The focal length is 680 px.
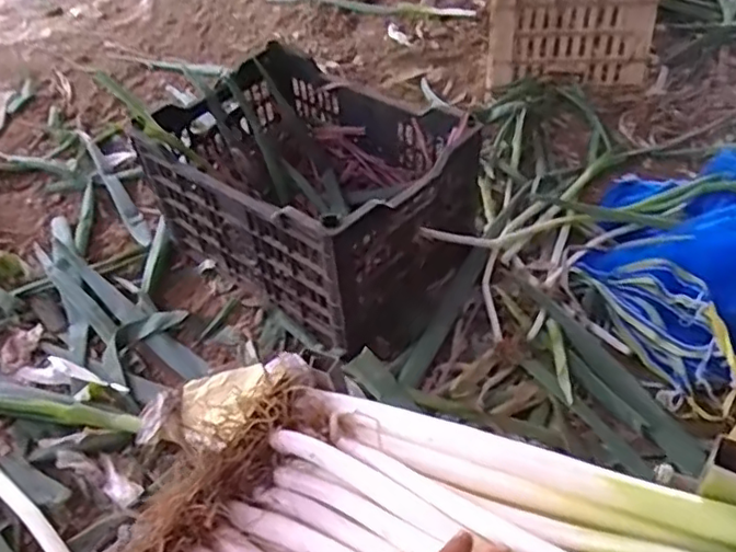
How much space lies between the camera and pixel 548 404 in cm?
95.0

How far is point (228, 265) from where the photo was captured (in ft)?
3.701

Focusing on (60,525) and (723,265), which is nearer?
(60,525)

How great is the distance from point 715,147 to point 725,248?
36.7 centimetres

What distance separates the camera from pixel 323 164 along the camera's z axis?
3.988 ft

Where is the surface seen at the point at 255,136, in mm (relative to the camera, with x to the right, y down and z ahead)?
(-201, -251, 1214)

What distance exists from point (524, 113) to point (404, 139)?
394 mm

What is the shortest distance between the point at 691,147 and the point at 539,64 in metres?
0.349

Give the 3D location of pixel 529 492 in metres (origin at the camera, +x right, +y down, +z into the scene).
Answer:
(0.121, 0.162, 0.507)

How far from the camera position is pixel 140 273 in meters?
1.175

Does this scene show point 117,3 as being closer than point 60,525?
No

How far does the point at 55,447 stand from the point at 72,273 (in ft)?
1.093

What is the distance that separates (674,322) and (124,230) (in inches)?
37.06

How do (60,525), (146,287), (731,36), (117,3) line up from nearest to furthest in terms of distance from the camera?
(60,525), (146,287), (731,36), (117,3)

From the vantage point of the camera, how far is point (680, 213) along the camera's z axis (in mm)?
1143

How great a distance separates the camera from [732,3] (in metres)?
1.616

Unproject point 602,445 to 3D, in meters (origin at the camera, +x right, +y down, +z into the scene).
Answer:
(0.310, 0.223, 0.893)

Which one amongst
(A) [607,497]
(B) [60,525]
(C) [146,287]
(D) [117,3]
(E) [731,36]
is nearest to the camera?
(A) [607,497]

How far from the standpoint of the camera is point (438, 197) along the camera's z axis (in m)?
1.010

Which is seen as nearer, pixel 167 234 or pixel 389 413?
pixel 389 413

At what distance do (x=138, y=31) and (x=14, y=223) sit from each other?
0.928 m

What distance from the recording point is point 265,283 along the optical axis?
1.072 m

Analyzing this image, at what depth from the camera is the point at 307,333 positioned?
1.058m
